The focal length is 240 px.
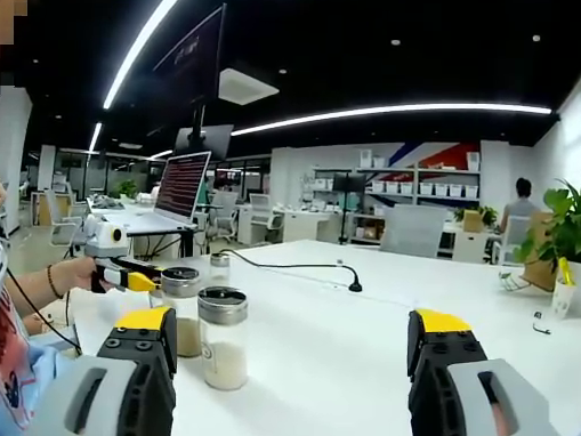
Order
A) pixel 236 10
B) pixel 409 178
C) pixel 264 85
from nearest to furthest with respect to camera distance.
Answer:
pixel 236 10 → pixel 264 85 → pixel 409 178

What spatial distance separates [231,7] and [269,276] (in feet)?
7.700

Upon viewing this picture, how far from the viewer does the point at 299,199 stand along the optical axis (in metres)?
5.893

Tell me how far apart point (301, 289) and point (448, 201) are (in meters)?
4.764

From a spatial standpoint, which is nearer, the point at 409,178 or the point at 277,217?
the point at 277,217

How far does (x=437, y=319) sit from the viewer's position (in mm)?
91

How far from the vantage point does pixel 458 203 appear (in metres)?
3.992

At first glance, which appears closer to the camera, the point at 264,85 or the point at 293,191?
the point at 264,85

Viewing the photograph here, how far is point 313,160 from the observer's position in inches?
228.88

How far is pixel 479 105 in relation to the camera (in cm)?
233.4

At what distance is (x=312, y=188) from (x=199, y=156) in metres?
5.095

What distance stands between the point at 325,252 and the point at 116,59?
141.86 inches

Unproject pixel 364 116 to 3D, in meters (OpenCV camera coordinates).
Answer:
(1.580, -2.135, 4.636)

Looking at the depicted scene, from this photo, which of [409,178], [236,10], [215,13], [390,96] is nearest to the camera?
[215,13]

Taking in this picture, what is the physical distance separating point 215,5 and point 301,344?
103.22 inches

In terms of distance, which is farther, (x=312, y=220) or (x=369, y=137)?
(x=369, y=137)

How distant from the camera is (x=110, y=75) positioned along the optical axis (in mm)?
2473

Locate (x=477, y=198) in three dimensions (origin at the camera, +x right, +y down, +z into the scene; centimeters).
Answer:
(370.2, -33.5, 371.0)

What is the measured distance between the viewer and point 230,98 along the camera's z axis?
138.63 inches

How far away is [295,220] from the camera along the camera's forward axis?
3.945 meters

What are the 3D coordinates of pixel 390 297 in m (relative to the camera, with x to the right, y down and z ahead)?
(0.257, 0.208, 0.561)

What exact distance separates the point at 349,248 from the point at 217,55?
3.433 ft

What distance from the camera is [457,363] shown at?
0.187 ft
